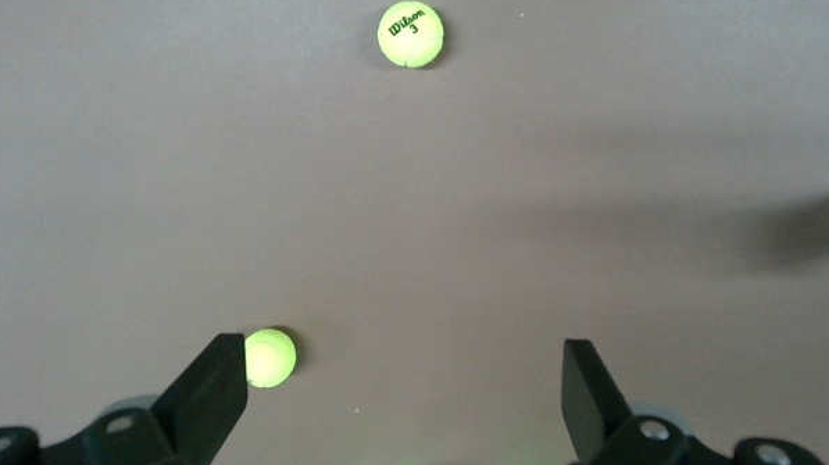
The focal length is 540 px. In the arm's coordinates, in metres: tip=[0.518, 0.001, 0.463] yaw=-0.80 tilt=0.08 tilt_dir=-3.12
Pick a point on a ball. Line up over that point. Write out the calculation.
Ball: at (411, 28)
Where the gripper would land: (451, 160)
Gap right in the image ≈ -0.036 m
Gap up in the image ≈ 0.144 m
Image right, in the arm's axes = (cos(yaw), sin(yaw)) = (cos(-0.80), sin(-0.80)) = (0.697, -0.717)
Image up, in the arm's axes = (-sin(yaw), cos(yaw)) = (0.717, 0.697)
Move = gap right × image right + gap up × image up = -0.036 × (0.697, -0.717) + 0.144 × (0.717, 0.697) = (0.078, 0.126) m
Target = tip + move = (0.518, 0.001) + (0.078, 0.126) = (0.596, 0.127) m
Length of the move = √(0.078² + 0.126²) = 0.148 m
Lined up before moving (within 0.02 m)? 0.148 ≥ 0.02, so no
